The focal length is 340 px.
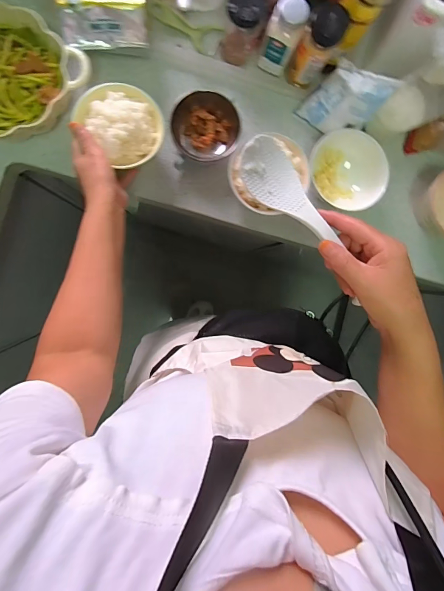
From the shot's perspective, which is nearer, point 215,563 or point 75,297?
point 215,563

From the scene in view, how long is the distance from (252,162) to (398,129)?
1.219 feet

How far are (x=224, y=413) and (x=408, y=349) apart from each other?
18.1 centimetres

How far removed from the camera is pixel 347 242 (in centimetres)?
33.9

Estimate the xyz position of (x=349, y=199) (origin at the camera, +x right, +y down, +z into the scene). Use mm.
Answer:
(219, -167, 564)

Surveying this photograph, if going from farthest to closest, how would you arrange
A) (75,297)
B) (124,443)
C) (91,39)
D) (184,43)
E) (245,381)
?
(184,43) → (91,39) → (75,297) → (245,381) → (124,443)

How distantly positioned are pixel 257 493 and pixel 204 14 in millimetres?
668

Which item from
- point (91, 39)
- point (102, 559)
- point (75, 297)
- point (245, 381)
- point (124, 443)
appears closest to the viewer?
point (102, 559)

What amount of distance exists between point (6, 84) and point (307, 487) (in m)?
0.576

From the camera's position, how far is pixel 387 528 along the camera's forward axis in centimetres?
21.7

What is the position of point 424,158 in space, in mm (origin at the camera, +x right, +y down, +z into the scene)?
(361, -247, 575)

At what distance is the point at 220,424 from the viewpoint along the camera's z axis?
0.239 meters

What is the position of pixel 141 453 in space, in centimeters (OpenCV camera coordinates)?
(-4.9, 9.4, 22.2)

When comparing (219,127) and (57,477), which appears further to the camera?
(219,127)

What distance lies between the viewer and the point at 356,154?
52.6 cm

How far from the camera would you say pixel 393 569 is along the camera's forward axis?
18.9 centimetres

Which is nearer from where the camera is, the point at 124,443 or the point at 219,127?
the point at 124,443

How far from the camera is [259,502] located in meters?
0.194

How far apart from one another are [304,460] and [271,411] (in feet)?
0.119

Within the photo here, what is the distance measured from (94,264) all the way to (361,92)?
0.433 meters

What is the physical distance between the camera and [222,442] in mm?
226

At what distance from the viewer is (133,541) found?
17.7cm

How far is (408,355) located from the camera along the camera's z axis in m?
0.316
